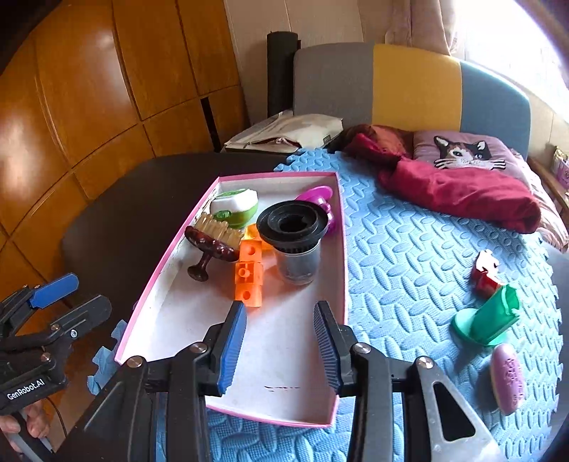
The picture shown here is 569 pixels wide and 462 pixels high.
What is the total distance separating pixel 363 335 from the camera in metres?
0.167

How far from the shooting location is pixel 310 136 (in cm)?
56.2

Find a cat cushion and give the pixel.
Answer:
(465, 152)

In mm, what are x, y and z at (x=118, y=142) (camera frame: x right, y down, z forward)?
(-687, -452, 665)

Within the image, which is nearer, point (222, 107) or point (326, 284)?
point (326, 284)

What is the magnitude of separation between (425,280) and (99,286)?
45.5 centimetres

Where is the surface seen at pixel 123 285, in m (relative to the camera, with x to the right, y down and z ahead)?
(-0.226, 0.054, 0.255)

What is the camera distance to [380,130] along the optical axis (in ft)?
1.617

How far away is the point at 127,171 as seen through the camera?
0.753 meters

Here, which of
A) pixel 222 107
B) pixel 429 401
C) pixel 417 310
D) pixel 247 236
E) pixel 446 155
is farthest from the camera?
pixel 222 107

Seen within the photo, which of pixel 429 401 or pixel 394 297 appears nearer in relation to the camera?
pixel 429 401

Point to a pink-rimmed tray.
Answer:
(337, 256)

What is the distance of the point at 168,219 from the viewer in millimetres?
356

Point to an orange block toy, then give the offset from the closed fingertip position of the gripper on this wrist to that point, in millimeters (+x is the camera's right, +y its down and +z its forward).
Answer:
(249, 275), offset (-28, -13, 60)

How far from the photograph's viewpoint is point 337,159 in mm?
393

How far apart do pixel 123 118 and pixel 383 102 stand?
108.7 centimetres

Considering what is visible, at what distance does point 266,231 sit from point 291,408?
0.139 metres

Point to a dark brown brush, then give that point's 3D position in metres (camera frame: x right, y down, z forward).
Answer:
[213,241], at (-0.061, -0.006, 0.195)

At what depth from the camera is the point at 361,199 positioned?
0.294 metres

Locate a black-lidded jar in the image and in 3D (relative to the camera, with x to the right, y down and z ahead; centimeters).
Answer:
(293, 234), at (1.1, -1.0, 16.4)

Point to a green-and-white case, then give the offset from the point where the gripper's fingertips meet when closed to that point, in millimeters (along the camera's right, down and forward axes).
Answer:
(234, 204), offset (-51, -85, 107)

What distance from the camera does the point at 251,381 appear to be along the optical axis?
0.493 ft

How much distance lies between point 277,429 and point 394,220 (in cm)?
26.6
